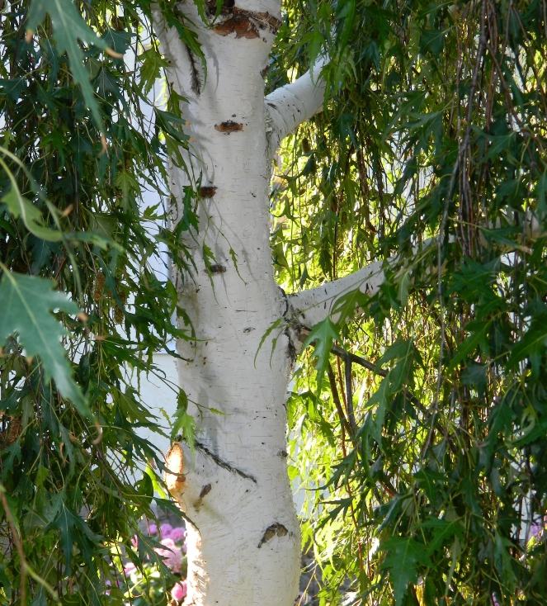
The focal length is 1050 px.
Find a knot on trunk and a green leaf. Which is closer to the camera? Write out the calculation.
Knot on trunk: pixel (243, 21), depth ~ 133.8 cm
Green leaf: pixel (322, 347), depth ~ 111.0 cm
Comparison: 111.0 < 133.8
Answer: green leaf
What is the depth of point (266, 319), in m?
1.374
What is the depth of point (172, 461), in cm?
132.6
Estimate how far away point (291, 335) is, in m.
1.395
